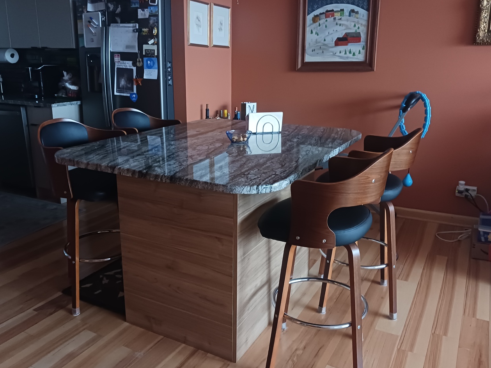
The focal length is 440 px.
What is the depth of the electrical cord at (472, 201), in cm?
338.1
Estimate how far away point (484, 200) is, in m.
3.32
